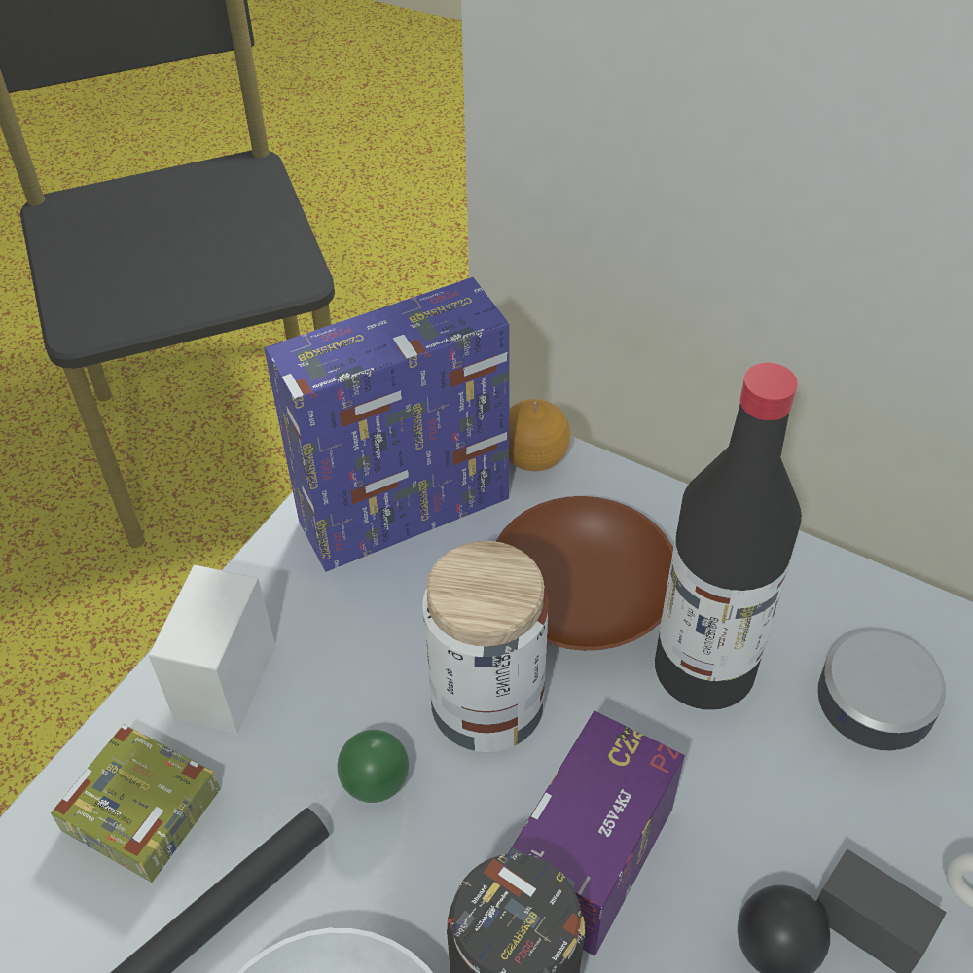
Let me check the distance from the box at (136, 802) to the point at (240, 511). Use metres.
1.39 metres
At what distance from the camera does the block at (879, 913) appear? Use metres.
0.76 metres
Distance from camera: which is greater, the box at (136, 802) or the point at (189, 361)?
the point at (189, 361)
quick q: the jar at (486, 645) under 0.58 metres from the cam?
nope
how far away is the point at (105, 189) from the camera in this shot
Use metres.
2.06 metres
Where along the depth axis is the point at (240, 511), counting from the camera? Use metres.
2.20 metres
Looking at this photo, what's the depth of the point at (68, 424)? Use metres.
2.34 metres
